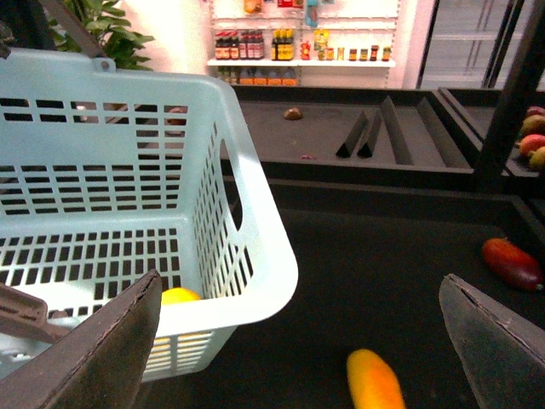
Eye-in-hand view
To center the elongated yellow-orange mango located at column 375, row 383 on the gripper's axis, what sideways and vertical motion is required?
right 4.3 inches, down 11.8 inches
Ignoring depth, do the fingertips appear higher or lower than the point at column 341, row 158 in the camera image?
lower
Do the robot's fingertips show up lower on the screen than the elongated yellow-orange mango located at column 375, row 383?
no
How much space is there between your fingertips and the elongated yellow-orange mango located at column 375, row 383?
approx. 14.0 inches
